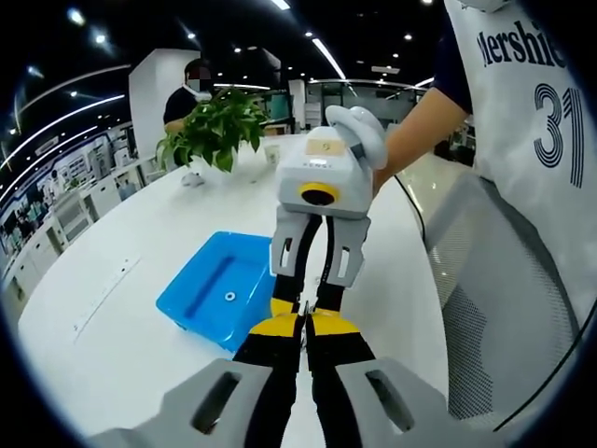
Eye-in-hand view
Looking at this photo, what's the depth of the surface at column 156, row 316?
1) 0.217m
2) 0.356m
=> 1
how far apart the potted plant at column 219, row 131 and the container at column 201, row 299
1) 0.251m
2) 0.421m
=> 2
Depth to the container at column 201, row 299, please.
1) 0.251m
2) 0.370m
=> 1
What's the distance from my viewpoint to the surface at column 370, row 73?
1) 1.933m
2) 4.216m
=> 2
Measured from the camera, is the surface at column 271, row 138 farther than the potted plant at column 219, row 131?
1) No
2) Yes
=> 2
